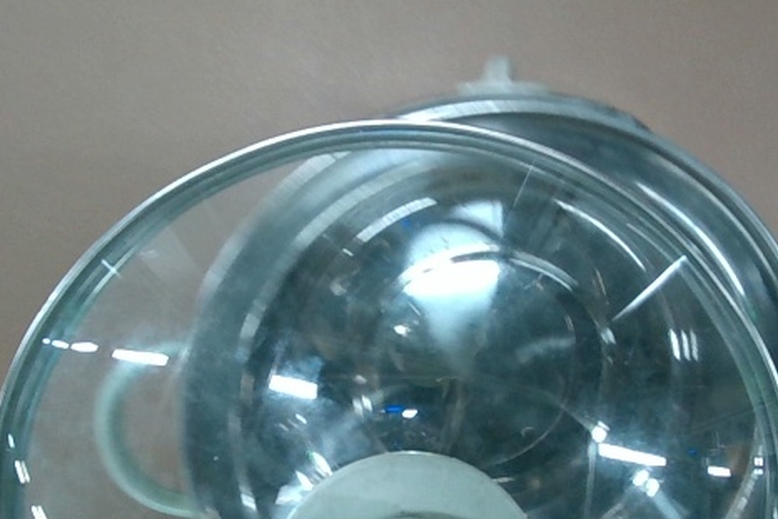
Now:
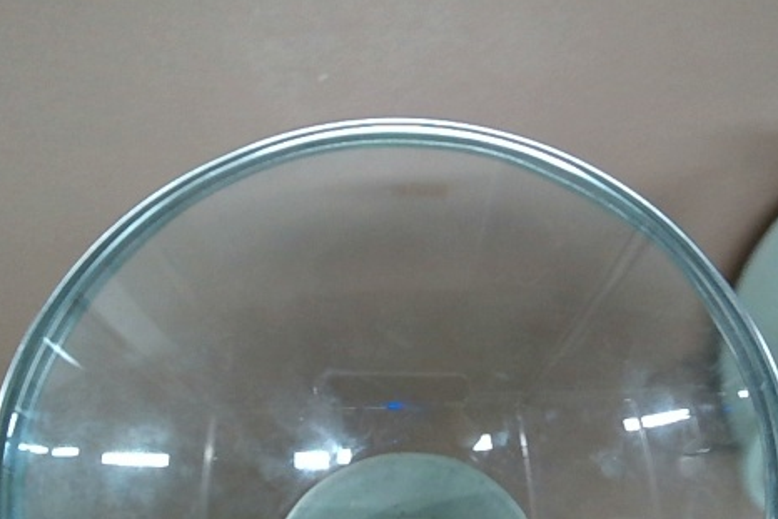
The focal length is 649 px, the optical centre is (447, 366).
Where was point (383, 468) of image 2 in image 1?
moved
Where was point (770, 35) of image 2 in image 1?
[356, 3]
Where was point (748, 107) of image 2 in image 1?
[326, 74]
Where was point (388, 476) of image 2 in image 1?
moved
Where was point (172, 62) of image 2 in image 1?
out of view
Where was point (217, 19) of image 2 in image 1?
out of view
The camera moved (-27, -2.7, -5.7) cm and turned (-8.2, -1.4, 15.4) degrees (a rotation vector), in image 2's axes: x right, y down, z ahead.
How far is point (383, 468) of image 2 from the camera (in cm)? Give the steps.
Same point in image 1: it moved, so can't triangulate
Depth: about 16.0 cm
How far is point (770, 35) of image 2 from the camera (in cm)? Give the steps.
Same point in image 1: (356, 3)
Lens distortion: small
Corrected for the turn = (356, 3) rotated by (8.2, 1.4, -15.4) degrees = (250, -87)
Shift in x = 250 - 770 = -520 px
Pixels from centre = 250 - 447 = -197 px
Depth = (focal length * move right - pixels from centre * move ahead) / shift = (649 * (-27) - (-197) * (-5.7)) / (-520) = (-17523 - 1122.9) / (-520) = -18645.9 / (-520) = 35.9 cm
